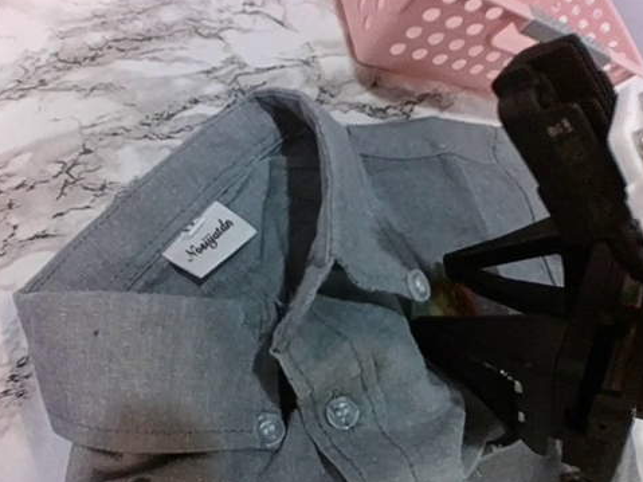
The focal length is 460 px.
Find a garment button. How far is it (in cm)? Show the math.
Position in the image: (344, 414)
Endpoints: (342, 396), (342, 430)
Size in pixels = 430 - 396 = 34 px
Physical size: about 1.1 cm
Distance from the camera = focal length * physical size / size in pixels = 460 * 1.1 / 34 = 14.9 cm
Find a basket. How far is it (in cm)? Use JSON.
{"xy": [451, 22], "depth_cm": 20.5}
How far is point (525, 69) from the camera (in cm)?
9.7
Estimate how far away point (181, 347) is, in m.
0.13
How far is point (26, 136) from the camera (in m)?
0.15
